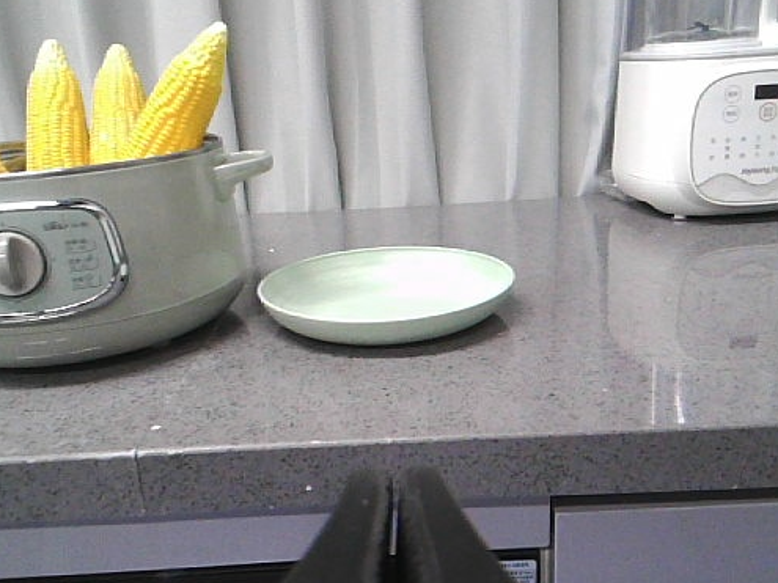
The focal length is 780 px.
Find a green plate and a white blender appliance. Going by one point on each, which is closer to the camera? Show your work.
Green plate: at (384, 293), depth ≈ 64.1 cm
White blender appliance: at (726, 107), depth ≈ 77.3 cm
Depths: 64.1 < 77.3
Closer to the camera: green plate
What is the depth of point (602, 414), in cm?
43.7
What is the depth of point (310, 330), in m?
0.54
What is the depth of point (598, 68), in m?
0.96
